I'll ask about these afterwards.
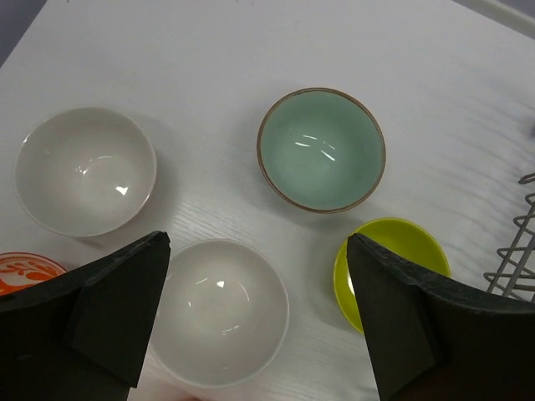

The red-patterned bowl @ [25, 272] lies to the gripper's left.
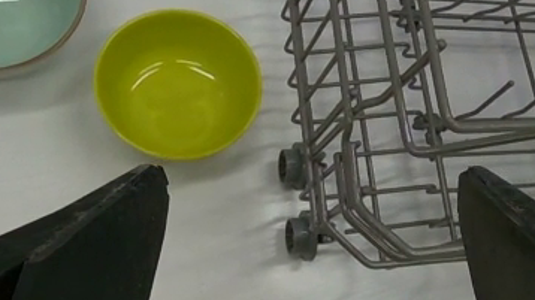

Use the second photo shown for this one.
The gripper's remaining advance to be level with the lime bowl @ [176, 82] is 22 centimeters.
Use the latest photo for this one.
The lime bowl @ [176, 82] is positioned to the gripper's left.
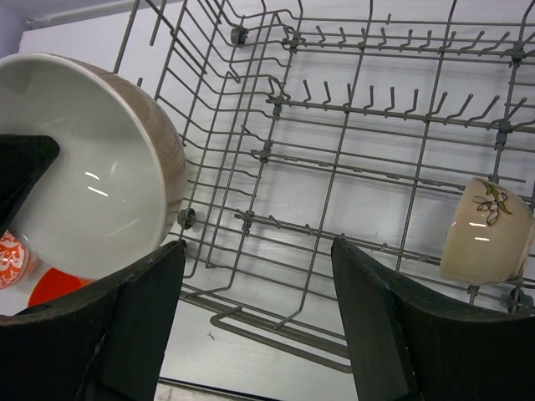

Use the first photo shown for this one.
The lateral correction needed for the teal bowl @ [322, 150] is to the right.
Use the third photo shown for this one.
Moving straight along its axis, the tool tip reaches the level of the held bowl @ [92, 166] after 7 centimeters.
